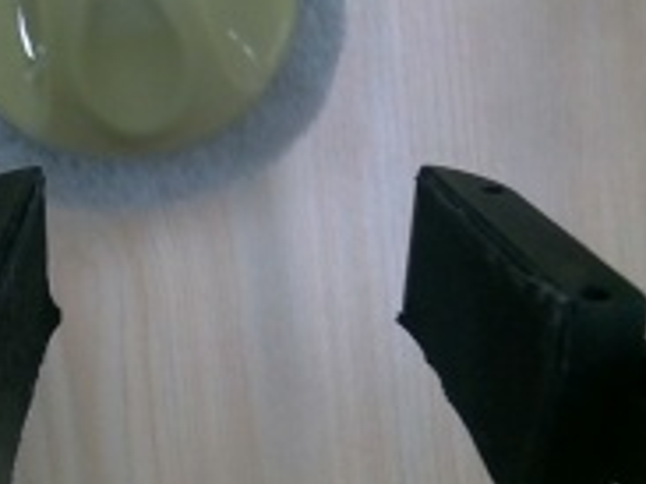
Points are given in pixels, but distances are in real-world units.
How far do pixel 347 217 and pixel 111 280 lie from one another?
53 millimetres

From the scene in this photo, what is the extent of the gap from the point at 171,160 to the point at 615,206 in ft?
0.318

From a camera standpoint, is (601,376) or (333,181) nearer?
(601,376)

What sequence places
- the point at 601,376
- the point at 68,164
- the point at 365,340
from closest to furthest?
the point at 601,376, the point at 68,164, the point at 365,340

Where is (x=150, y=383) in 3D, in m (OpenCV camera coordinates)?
(-0.039, 0.032, 0.171)

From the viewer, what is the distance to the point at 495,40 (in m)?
0.169

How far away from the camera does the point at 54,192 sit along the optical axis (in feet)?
0.515

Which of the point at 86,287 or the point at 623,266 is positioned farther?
the point at 623,266

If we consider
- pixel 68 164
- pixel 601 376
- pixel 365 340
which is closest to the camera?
pixel 601 376

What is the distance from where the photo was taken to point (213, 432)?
0.177 meters

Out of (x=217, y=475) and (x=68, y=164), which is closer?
(x=68, y=164)

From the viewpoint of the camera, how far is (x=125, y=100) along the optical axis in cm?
12.8

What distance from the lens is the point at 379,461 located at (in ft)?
0.610

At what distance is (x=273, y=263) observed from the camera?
0.559ft

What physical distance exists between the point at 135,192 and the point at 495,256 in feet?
0.313

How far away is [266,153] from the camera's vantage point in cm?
16.4

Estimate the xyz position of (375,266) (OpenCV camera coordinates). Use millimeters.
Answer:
(11, 5, 175)

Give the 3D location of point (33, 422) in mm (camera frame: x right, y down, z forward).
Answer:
(-65, 41, 168)

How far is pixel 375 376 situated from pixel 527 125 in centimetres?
6.4

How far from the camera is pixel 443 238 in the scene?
0.097 metres

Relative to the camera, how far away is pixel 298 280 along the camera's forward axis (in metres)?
0.172

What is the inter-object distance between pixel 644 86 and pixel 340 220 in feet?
0.229
